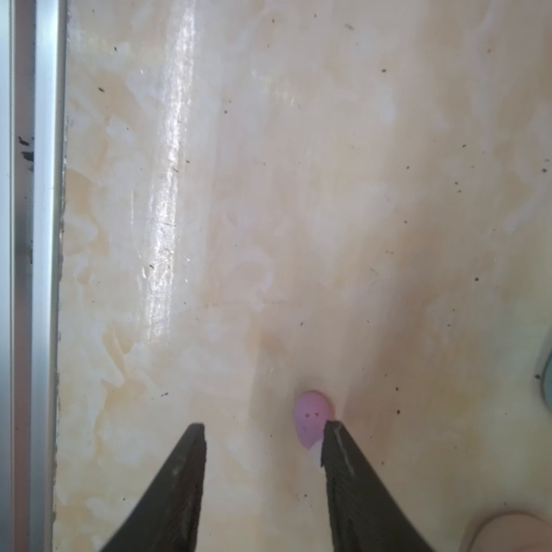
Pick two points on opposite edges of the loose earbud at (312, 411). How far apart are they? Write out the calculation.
Actual span: about 2.2 cm
Edge pixels: (299, 441), (321, 393)
Span in pixels = sqrt((321 - 299)^2 + (441 - 393)^2) = 53 px
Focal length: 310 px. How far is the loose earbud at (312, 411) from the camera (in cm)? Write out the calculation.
Distance = focal length * actual span / span in pixels = 310 * 2.2 / 53 = 12.9 cm
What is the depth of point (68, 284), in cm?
13.1
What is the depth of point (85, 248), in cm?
12.7
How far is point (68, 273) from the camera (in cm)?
13.0
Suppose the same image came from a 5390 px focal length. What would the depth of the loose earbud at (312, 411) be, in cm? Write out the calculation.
Distance = focal length * actual span / span in pixels = 5390 * 2.2 / 53 = 223.7 cm
